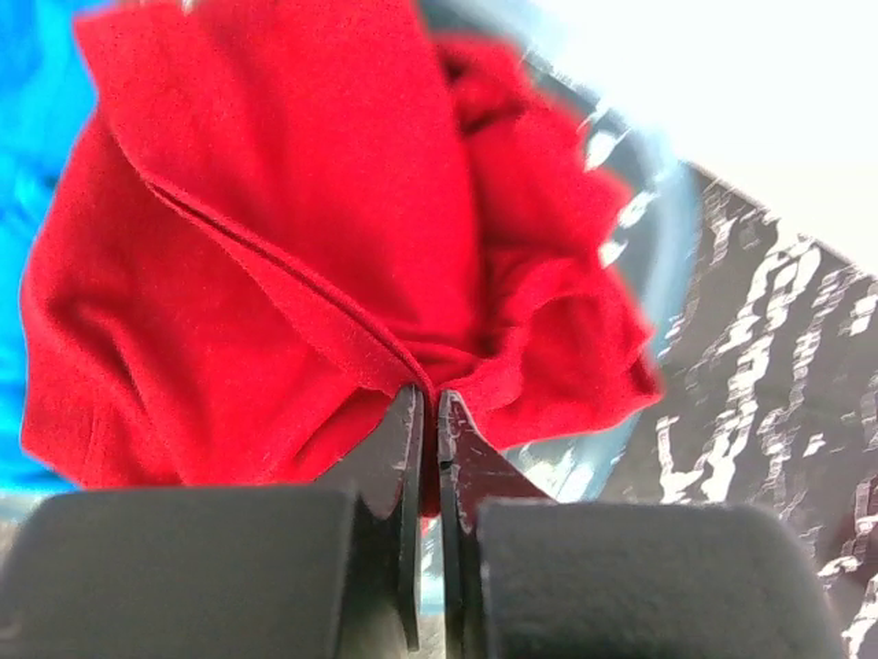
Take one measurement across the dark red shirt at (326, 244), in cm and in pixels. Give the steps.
Real size: about 18.5 cm
Opposite edges: (34, 244), (601, 244)
Size in the image = 601 - 34 = 567 px
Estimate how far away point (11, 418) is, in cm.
18.1
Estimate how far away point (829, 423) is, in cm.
38.6
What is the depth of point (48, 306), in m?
0.161
